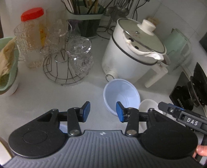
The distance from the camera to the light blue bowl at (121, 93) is 0.331 metres.
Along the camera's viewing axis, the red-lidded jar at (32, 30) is 0.201 metres out.
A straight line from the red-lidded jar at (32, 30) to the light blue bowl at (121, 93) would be 0.359 metres long.
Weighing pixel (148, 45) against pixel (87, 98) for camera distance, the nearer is pixel (148, 45).
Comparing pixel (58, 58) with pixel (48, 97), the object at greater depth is pixel (58, 58).
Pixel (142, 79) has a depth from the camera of 0.404 metres.
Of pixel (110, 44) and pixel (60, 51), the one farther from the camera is pixel (60, 51).
